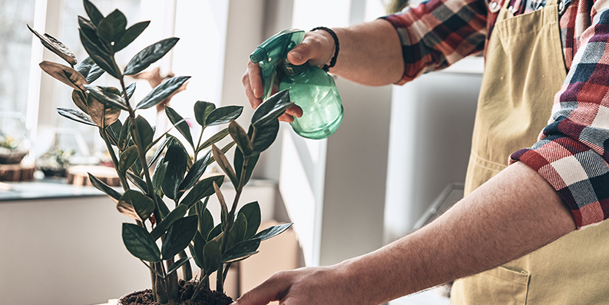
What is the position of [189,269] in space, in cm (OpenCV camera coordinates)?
(-13, 13, 63)

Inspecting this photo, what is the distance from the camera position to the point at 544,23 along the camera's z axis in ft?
3.07

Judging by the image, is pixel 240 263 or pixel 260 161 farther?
pixel 260 161

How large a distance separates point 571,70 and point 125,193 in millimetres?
522

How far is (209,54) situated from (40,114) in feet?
2.42

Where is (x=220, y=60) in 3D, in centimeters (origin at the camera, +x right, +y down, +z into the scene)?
(-36, -39, 242)

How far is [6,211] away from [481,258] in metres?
1.46

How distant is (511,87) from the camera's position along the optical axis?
0.99m

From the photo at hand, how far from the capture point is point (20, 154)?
1902mm

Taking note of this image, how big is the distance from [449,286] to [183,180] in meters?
1.30

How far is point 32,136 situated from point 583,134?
1.98 m

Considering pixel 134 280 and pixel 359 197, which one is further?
pixel 359 197

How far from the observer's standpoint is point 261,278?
218 centimetres

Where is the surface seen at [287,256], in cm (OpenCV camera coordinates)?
(-7, 42, 229)

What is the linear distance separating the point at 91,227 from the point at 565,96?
62.6 inches

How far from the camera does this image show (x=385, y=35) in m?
1.12

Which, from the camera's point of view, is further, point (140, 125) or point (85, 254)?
point (85, 254)

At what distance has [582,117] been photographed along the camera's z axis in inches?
24.6

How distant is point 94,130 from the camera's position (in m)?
2.34

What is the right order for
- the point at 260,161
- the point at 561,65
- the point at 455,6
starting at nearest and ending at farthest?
the point at 561,65, the point at 455,6, the point at 260,161

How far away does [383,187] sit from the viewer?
8.19 feet

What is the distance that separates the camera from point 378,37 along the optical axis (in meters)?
1.11

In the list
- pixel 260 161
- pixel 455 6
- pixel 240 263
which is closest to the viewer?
pixel 455 6
